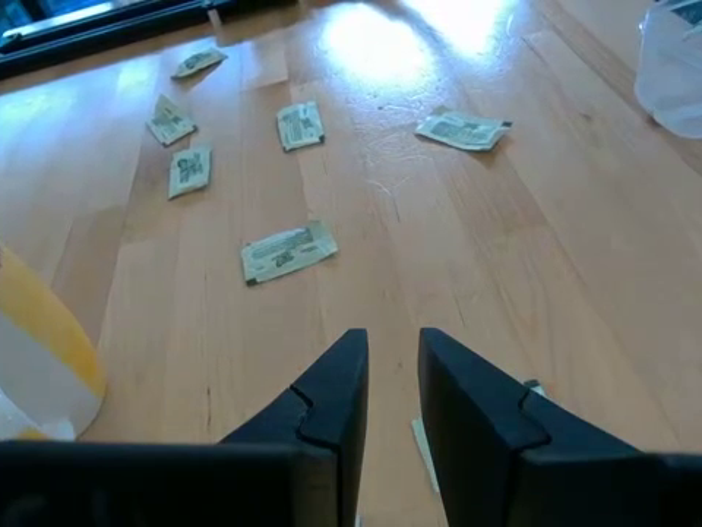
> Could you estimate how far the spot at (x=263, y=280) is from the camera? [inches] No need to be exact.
About 12in
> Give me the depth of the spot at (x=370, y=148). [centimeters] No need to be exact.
About 36cm
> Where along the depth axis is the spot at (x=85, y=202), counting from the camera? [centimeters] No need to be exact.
About 38cm
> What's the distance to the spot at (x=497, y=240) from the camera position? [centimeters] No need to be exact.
About 28cm
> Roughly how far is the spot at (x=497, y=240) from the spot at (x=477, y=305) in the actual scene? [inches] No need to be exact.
About 2in
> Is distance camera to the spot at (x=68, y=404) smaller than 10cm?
No
